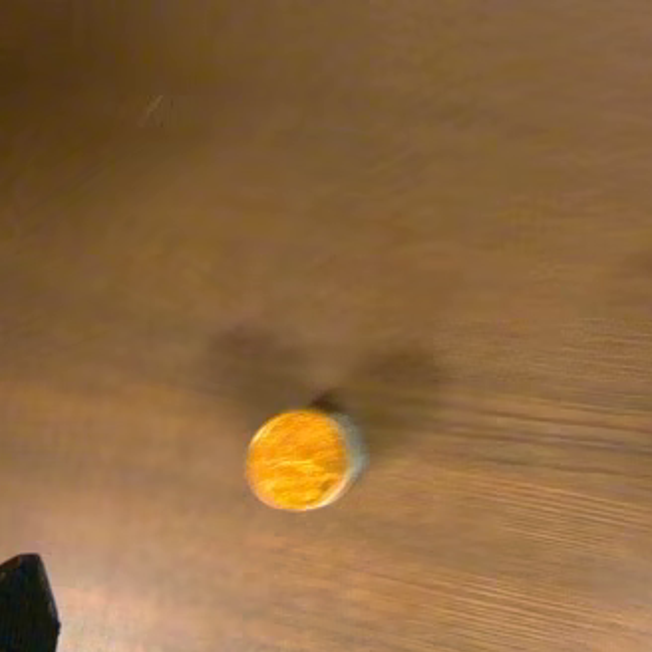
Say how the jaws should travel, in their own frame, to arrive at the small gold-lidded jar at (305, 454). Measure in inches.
left by 1.1 inches / down by 3.0 inches / forward by 5.8 inches
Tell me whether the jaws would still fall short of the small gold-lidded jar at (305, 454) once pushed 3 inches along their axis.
yep
